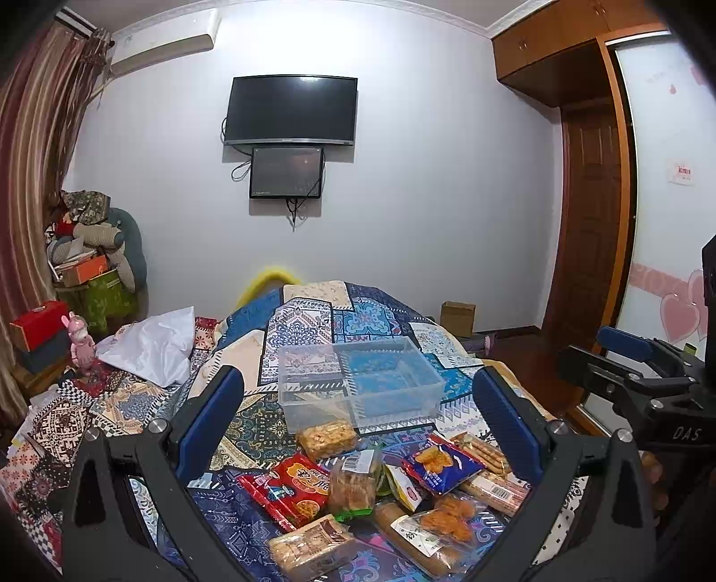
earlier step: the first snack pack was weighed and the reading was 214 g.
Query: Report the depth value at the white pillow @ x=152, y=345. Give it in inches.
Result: 30.1 inches.
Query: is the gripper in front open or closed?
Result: the gripper is open, with its jaws spread apart.
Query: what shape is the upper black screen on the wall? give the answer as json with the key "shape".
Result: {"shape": "rectangle"}
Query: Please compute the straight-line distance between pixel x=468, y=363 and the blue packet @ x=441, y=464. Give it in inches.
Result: 15.8 inches.
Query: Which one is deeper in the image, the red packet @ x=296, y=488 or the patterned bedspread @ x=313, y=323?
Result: The patterned bedspread.
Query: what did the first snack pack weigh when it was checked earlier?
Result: it weighed 214 g.
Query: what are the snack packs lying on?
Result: they're lying on a patterned cover spread over what looks like a bed.
